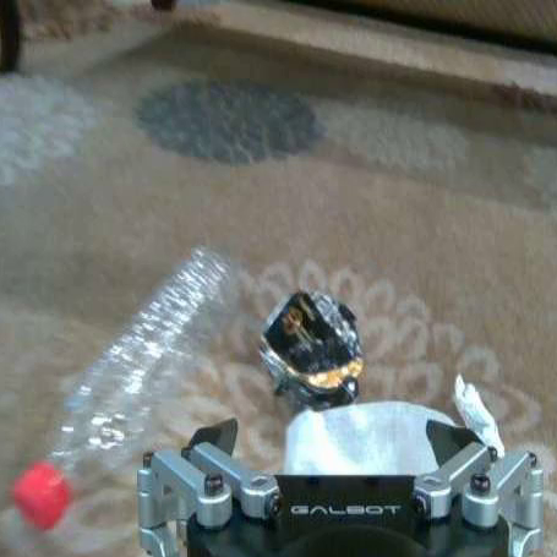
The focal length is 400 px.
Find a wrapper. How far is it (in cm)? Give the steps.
Position in the image: (311, 348)
Endpoints: (260, 336), (364, 361)
Size in pixels = sqrt((364 - 260)^2 + (361 - 336)^2) = 107 px
Real size ≈ 9.4 cm
Depth = focal length * real size / size in pixels = 400 * 9.4 / 107 = 35.1 cm
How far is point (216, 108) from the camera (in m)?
0.803
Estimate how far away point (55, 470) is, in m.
0.252
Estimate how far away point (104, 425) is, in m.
0.282
